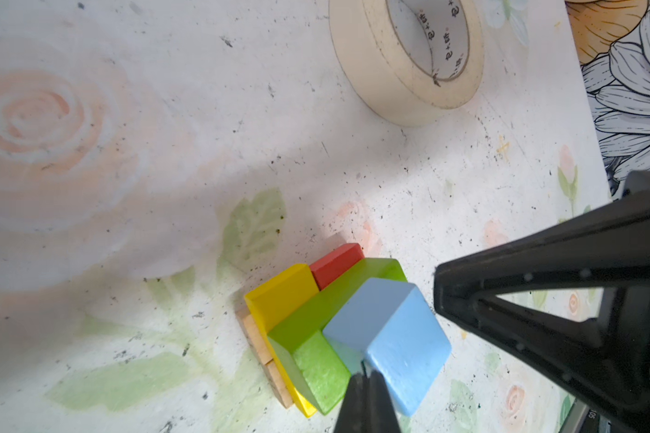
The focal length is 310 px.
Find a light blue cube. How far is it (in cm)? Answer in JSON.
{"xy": [383, 328], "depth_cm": 10.0}
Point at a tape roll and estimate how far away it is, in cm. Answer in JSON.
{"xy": [404, 21], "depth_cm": 24.7}
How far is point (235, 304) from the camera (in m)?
0.158
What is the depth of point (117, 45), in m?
0.139
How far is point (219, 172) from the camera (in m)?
0.159
